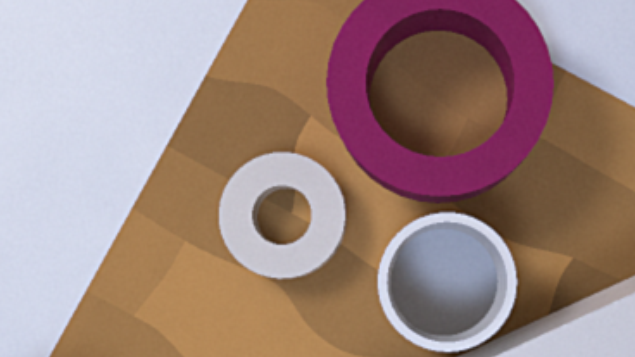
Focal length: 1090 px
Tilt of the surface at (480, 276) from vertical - 90°
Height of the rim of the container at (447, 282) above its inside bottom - 66 millimetres
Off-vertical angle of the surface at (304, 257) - 90°
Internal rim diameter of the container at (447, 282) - 58 millimetres
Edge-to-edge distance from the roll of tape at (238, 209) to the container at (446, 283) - 27 millimetres
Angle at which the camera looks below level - 82°
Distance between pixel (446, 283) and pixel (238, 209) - 118 millimetres
